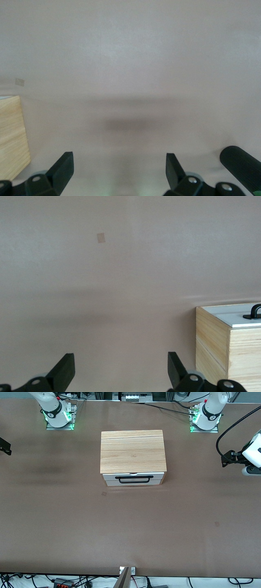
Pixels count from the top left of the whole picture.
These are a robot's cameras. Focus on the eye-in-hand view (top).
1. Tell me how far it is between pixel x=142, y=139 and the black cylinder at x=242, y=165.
0.335 m
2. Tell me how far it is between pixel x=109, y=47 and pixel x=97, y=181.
0.510 m
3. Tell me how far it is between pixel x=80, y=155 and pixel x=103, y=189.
0.172 m
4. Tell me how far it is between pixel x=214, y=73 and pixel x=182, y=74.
0.116 m
